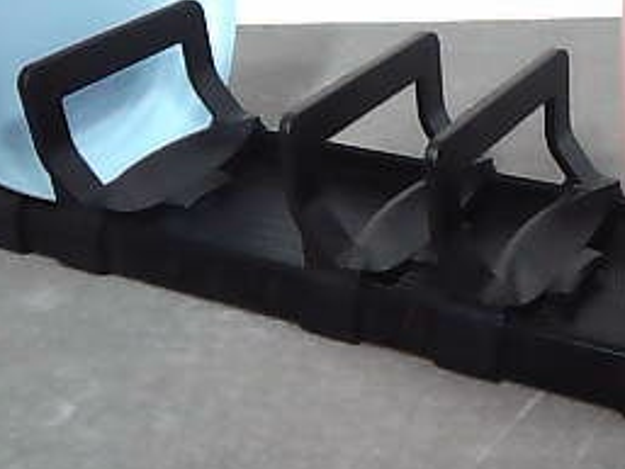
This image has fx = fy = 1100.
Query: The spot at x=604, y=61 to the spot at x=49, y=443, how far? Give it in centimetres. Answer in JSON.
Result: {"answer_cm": 40.5}
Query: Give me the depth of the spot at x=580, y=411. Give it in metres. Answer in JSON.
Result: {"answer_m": 0.342}
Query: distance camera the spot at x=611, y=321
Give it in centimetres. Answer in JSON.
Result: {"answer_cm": 37.8}
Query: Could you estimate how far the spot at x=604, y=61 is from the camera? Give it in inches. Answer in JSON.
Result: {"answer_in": 24.7}
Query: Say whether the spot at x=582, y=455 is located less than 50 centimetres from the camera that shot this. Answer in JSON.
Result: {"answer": true}
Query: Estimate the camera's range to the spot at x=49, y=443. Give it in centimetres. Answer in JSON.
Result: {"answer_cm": 35.3}
